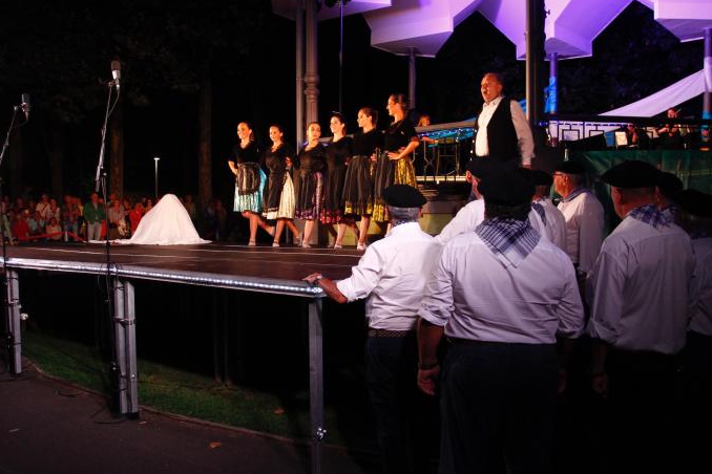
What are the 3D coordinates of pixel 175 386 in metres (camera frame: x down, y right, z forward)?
(1.76, -2.12, 8.50)

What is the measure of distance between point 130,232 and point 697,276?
1759 centimetres

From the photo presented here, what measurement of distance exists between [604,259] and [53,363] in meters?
8.07

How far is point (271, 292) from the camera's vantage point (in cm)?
539

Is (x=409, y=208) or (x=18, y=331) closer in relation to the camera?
(x=409, y=208)

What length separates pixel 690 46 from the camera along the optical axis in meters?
22.4

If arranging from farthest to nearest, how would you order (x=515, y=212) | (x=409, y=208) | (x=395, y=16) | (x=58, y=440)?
(x=395, y=16), (x=58, y=440), (x=409, y=208), (x=515, y=212)

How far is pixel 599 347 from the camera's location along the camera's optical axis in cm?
385

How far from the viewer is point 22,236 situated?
1866cm

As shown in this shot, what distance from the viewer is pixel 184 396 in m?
7.99

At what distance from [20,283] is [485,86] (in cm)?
1262

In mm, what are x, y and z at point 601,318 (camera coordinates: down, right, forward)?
(436, 1315, 3821)

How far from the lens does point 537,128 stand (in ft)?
29.2

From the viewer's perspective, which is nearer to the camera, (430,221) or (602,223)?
(602,223)

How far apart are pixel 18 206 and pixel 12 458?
15480mm

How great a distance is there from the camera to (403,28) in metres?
19.2

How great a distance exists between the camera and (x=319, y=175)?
1022 cm

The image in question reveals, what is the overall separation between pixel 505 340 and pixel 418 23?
16826 millimetres

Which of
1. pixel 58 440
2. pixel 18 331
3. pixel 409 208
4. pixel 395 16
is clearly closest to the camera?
pixel 409 208

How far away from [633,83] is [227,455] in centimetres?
2134

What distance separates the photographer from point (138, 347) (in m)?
10.9

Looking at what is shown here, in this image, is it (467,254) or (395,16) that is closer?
(467,254)

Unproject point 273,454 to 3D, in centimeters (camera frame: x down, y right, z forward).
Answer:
(177, -67, 587)
